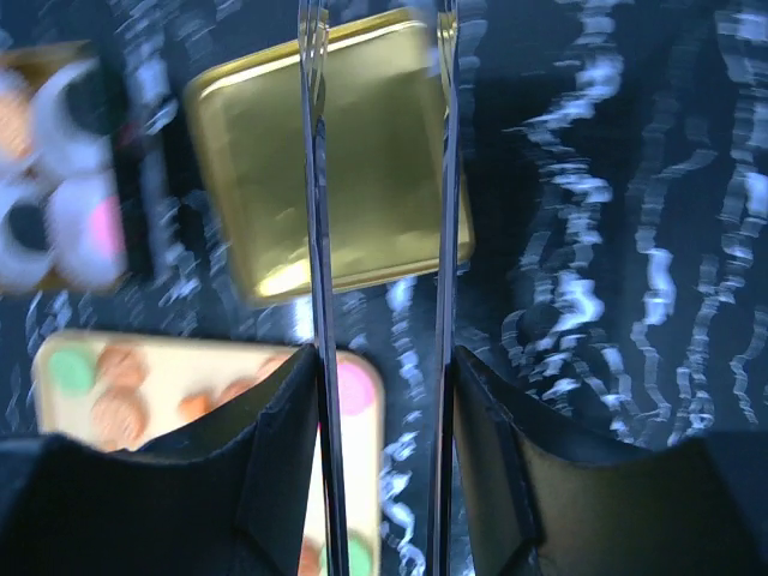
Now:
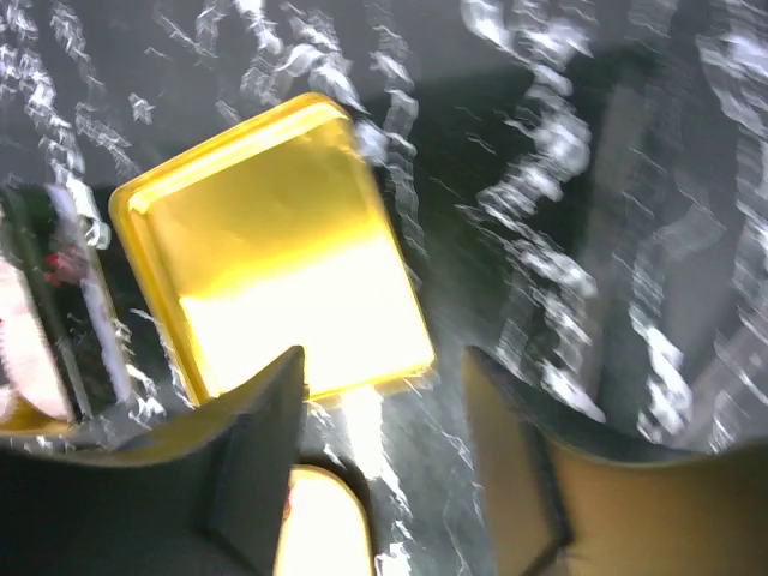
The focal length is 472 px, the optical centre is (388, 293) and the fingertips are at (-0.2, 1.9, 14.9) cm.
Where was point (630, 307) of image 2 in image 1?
[637, 231]
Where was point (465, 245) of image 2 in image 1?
[506, 164]
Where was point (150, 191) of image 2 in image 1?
[231, 80]
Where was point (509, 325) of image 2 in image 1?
[535, 237]
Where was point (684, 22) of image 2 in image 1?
out of view
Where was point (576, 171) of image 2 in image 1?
[608, 94]
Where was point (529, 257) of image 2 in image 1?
[560, 180]
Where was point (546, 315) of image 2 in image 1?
[567, 231]
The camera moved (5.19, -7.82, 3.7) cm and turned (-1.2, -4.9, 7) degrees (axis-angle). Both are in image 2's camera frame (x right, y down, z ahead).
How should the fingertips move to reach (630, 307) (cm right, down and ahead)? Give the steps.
Match in image 1: (637, 231)
Lens distortion: small
Without the rotation = (637, 231) rotated by (1.2, 4.9, -7) degrees = (681, 183)
Disparity in y = 183 - 307 = -124 px
Pixels from centre = 183 - 293 = -110 px
Depth = (focal length * move down - pixels from centre * move ahead) / disparity = (472 * (-7.82) - (-110) * 3.7) / (-124) = (-3691.04 - (-407)) / (-124) = -3284.04 / (-124) = 26.5 cm
Right of the camera = (x - centre x) * depth / focal length = (630 - 388) * 26.5 / 472 = 13.6 cm
Down from the camera = (y - centre y) * depth / focal length = (307 - 293) * 26.5 / 472 = 0.8 cm
From the fingertips = (right, down, depth) - fingertips = (13.6, 0.8, 26.5) - (-0.2, 1.9, 14.9) = (13.8, -1.1, 11.6) cm
Is that point where the fingertips would close? no
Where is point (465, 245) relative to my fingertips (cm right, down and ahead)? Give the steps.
Match in image 1: (506, 164)
Lens distortion: small
Without the rotation = (506, 164) rotated by (1.2, 4.9, -7) degrees = (533, 134)
Disparity in y = 134 - 245 = -111 px
Pixels from centre = 134 - 293 = -159 px
Depth = (focal length * move down - pixels from centre * move ahead) / disparity = (472 * (-7.82) - (-159) * 3.7) / (-111) = (-3691.04 - (-588.3)) / (-111) = -3102.74 / (-111) = 28.0 cm
Right of the camera = (x - centre x) * depth / focal length = (465 - 388) * 28.0 / 472 = 4.6 cm
Down from the camera = (y - centre y) * depth / focal length = (245 - 293) * 28.0 / 472 = -2.8 cm
From the fingertips = (right, down, depth) - fingertips = (4.6, -2.8, 28.0) - (-0.2, 1.9, 14.9) = (4.8, -4.7, 13.1) cm
Is that point where the fingertips would close? no
